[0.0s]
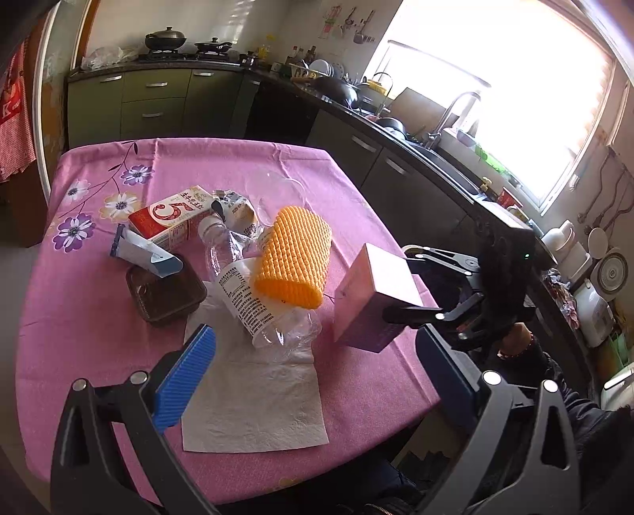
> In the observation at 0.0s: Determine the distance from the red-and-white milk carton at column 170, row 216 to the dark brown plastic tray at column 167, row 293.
8.9 centimeters.
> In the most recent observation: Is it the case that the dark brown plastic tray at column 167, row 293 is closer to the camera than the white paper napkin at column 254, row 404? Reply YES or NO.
NO.
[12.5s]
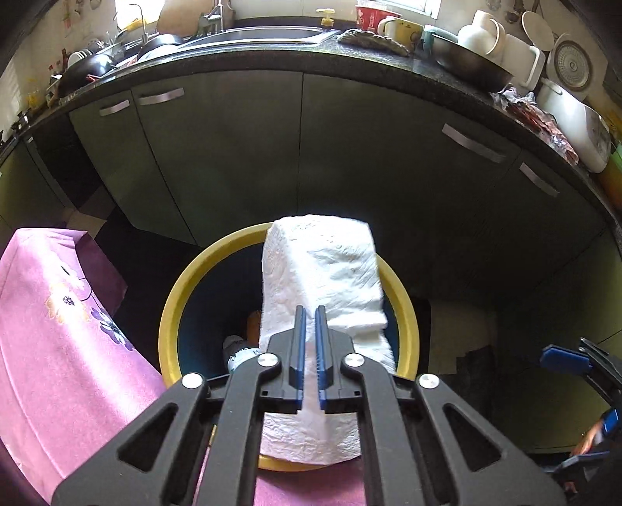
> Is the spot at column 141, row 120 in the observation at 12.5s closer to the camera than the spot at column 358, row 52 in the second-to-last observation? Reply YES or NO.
YES.
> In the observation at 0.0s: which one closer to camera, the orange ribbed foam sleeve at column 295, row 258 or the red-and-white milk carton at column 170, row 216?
The orange ribbed foam sleeve.
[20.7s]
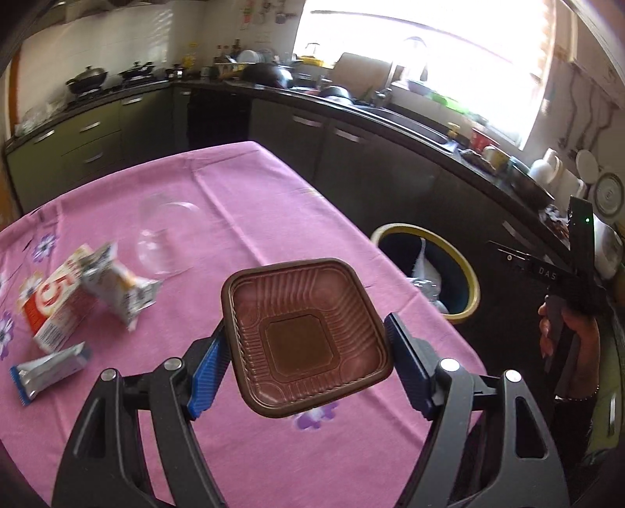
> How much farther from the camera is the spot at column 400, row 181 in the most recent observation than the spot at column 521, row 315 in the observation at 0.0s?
51.1 centimeters.
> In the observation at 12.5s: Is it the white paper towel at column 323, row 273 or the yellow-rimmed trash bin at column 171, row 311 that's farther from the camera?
The yellow-rimmed trash bin.
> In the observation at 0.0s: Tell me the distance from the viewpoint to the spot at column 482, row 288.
20.4 centimeters.
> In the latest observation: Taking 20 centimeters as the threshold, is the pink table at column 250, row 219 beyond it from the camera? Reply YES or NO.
YES.
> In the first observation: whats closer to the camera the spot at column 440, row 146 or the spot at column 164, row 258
The spot at column 164, row 258.
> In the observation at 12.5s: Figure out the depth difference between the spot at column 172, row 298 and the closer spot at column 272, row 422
7.2 centimeters.
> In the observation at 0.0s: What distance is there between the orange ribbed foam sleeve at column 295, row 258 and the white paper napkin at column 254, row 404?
13.6 centimeters.
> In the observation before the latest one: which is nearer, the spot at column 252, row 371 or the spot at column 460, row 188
The spot at column 252, row 371.
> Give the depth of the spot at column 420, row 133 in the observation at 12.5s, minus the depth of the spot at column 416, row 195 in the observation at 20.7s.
-33.7 centimeters.
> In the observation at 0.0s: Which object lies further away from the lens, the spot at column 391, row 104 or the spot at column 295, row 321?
The spot at column 391, row 104.
